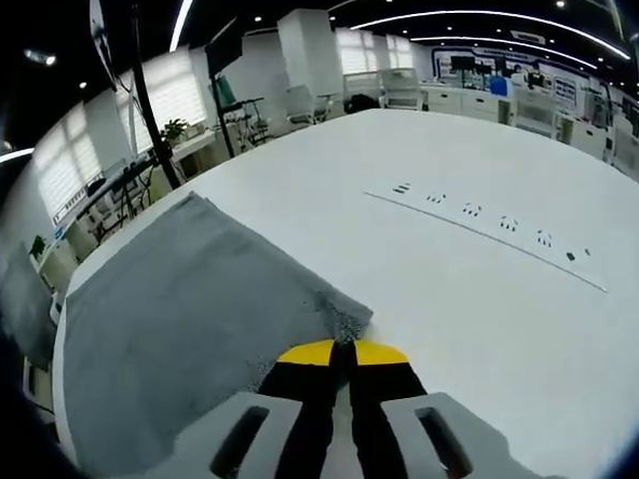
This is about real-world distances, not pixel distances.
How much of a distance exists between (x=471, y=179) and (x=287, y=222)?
23.7cm

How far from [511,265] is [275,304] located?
183mm

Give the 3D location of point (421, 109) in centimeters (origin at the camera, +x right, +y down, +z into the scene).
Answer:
(110.6, -145.7, 205.8)

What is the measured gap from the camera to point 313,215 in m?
0.246

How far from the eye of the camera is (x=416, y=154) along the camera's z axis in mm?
332

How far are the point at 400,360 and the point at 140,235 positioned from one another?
406 mm

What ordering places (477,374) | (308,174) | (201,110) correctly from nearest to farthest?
1. (477,374)
2. (308,174)
3. (201,110)

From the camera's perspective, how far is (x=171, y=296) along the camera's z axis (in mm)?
180

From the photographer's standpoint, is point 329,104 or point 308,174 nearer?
point 308,174

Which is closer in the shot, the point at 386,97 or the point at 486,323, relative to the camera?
the point at 486,323

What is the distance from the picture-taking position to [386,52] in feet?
14.221

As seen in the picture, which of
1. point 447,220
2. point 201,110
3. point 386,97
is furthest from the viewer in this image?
point 201,110

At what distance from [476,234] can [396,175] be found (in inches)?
5.72

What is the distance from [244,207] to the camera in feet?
0.989

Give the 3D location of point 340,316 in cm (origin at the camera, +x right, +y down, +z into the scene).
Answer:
(1.2, 4.7, 13.3)

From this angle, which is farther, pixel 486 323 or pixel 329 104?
pixel 329 104

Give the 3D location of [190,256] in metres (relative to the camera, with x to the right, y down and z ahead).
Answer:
(-0.142, 0.018, 0.221)

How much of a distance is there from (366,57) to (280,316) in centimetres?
616.0

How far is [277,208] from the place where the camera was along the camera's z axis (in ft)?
0.901

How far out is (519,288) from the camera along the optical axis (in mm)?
115

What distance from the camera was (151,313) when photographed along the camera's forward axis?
165 mm

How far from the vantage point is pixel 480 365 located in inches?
3.53

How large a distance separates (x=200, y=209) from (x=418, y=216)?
29.3 cm
